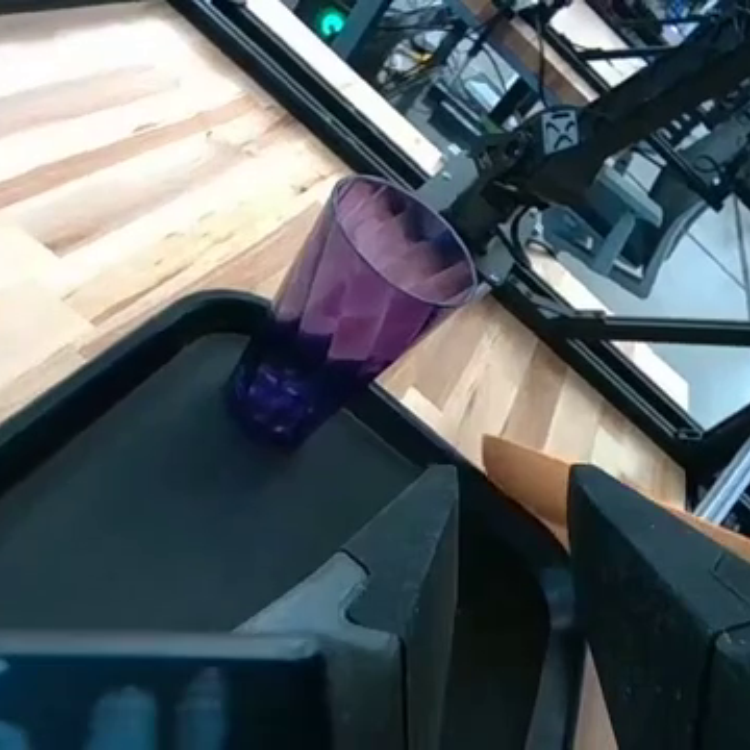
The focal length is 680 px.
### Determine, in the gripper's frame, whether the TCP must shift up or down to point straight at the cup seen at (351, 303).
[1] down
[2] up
1

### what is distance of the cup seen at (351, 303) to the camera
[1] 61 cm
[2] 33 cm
2

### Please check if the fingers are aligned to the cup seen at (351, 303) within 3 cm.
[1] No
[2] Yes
1

